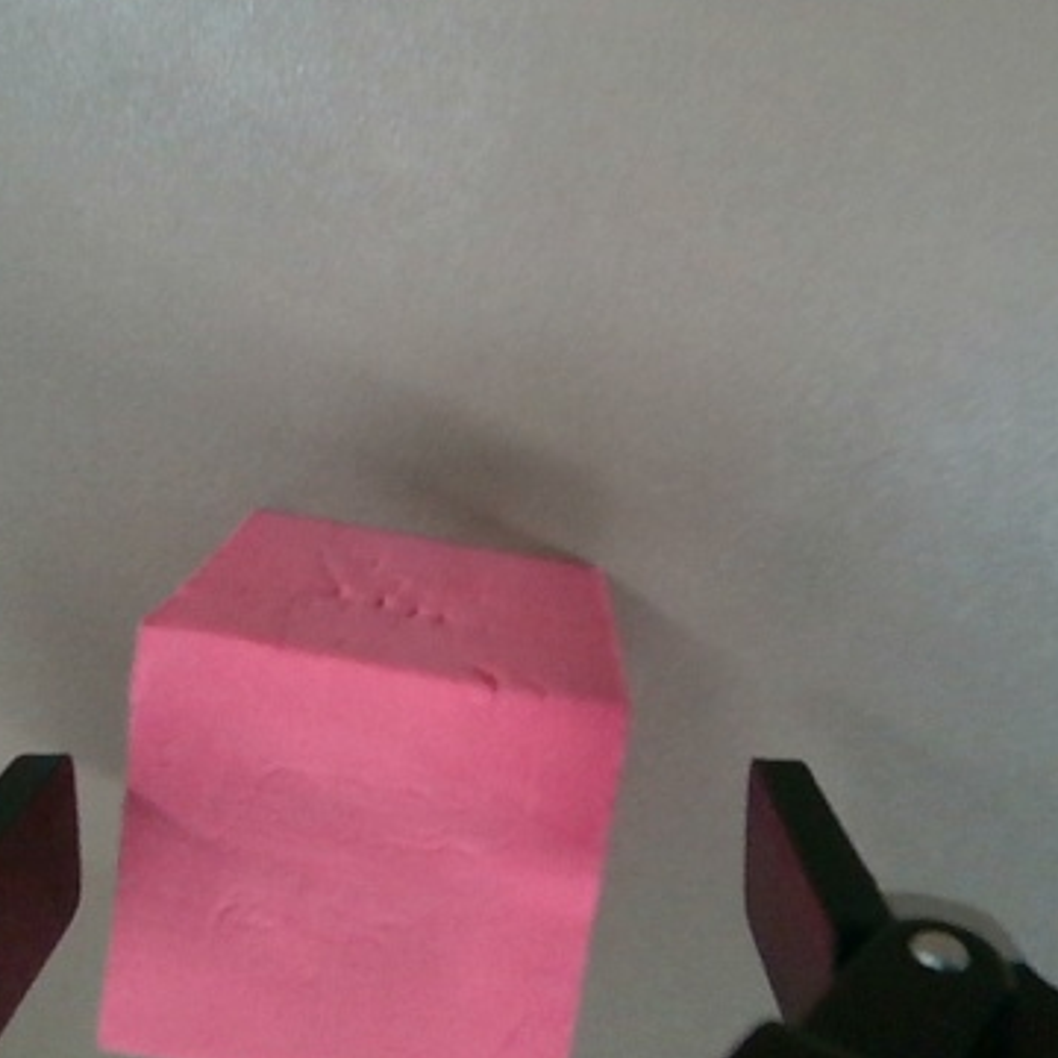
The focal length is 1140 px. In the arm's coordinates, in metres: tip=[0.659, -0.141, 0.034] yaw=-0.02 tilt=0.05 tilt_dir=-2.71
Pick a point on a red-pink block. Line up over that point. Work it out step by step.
Red-pink block: pixel (386, 718)
Where the gripper would land: (411, 822)
Offset right in the picture ≈ 0.000 m
Offset up in the picture ≈ 0.024 m
Picture right, in the arm's axes = (cos(yaw), sin(yaw)) = (cos(-0.02), sin(-0.02)) = (1.000, -0.020)
Picture up, in the arm's axes = (-sin(yaw), cos(yaw)) = (0.020, 1.000)
Move = offset right · picture right + offset up · picture up = 0.000 · (1.000, -0.020) + 0.024 · (0.020, 1.000) = (0.000, 0.024) m
Goal = tip + move = (0.659, -0.141) + (0.000, 0.024) = (0.659, -0.117) m
Length of the move = √(0.000² + 0.024²) = 0.024 m
Lined up before the move (within 0.02 m)? 0.024 ≥ 0.02, so no
